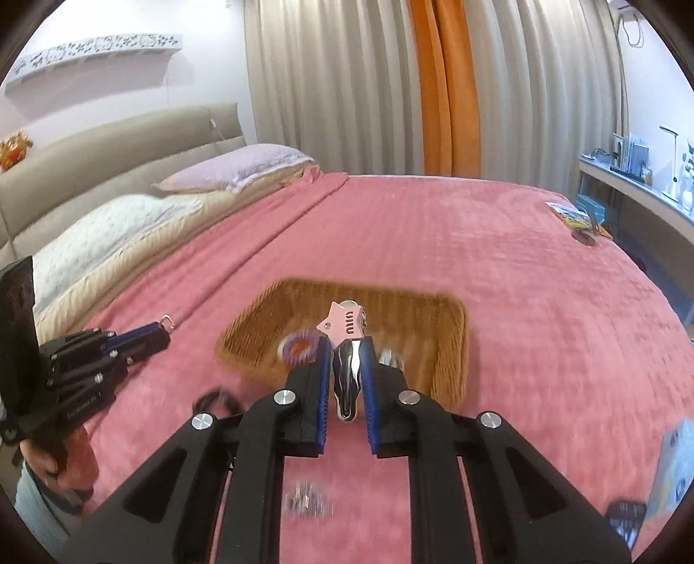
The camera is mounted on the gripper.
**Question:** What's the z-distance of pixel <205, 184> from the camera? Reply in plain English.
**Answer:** Pixel <205, 184> lies at roughly 843 mm from the camera.

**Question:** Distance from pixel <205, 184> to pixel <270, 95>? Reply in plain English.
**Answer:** From pixel <270, 95> to pixel <205, 184> it is 1503 mm.

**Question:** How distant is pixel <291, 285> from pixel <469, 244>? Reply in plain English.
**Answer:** As the crow flies, pixel <469, 244> to pixel <291, 285> is 420 mm.

